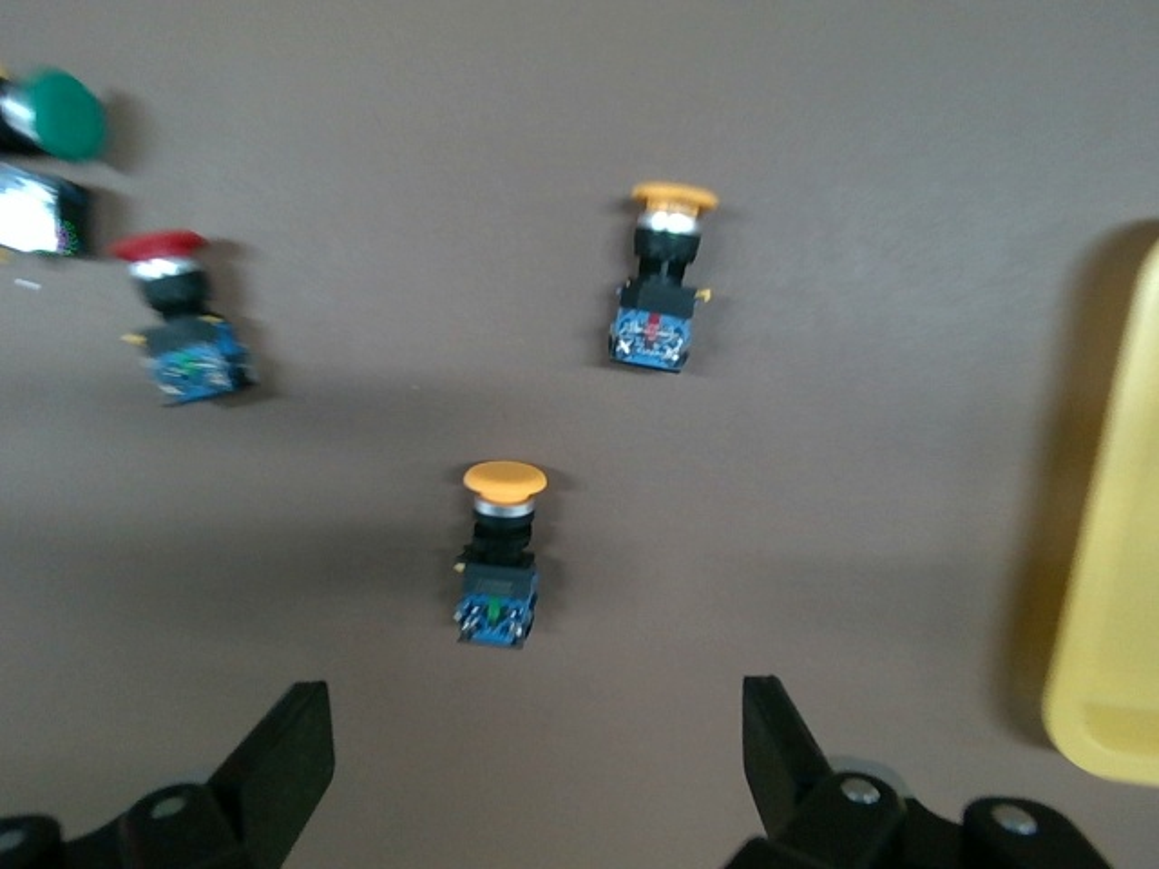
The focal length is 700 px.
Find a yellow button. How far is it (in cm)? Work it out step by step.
Pixel: (504, 484)
Opposite edges: (464, 483), (545, 483)
Size in the image = 545 − 464 = 81 px
Real size ≈ 3.8 cm
Depth = focal length × real size ÷ size in the image = 700 × 3.8 ÷ 81 = 32.8 cm
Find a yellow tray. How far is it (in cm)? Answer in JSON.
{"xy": [1100, 705], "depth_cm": 34.8}
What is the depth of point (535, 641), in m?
0.365
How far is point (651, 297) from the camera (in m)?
0.308
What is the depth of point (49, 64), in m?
0.336
